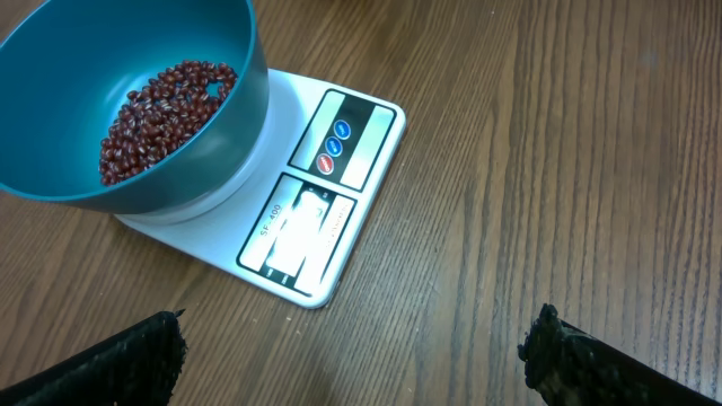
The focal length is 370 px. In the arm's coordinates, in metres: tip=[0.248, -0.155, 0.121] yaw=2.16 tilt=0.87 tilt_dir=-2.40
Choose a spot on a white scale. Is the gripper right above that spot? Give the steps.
White scale: at (272, 227)
Where the gripper would land: (400, 348)
Offset right in the picture ≈ -0.078 m
Offset up in the picture ≈ 0.072 m
Picture right, in the arm's axes = (cos(yaw), sin(yaw)) = (cos(2.16), sin(2.16)) = (-0.556, 0.831)
Picture up, in the arm's axes = (-sin(yaw), cos(yaw)) = (-0.831, -0.556)
Move = offset right · picture right + offset up · picture up = -0.078 · (-0.556, 0.831) + 0.072 · (-0.831, -0.556) = (-0.016, -0.105) m
New position = tip + move = (0.248, -0.155) + (-0.016, -0.105) = (0.232, -0.260) m
Distance to move = √((-0.016)² + (-0.105)²) = 0.106 m
Lined up (within 0.02 m)? 0.106 ≥ 0.02, so no
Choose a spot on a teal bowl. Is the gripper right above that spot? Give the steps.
Teal bowl: at (84, 52)
Where the gripper would land: (400, 348)
Offset right in the picture ≈ -0.203 m
Offset up in the picture ≈ 0.186 m
Picture right, in the arm's axes = (cos(yaw), sin(yaw)) = (cos(2.16), sin(2.16)) = (-0.556, 0.831)
Picture up, in the arm's axes = (-sin(yaw), cos(yaw)) = (-0.831, -0.556)
Move = offset right · picture right + offset up · picture up = -0.203 · (-0.556, 0.831) + 0.186 · (-0.831, -0.556) = (-0.042, -0.272) m
New position = tip + move = (0.248, -0.155) + (-0.042, -0.272) = (0.206, -0.427) m
Distance to move = √((-0.042)² + (-0.272)²) = 0.275 m
Lined up (within 0.02 m)? 0.275 ≥ 0.02, so no
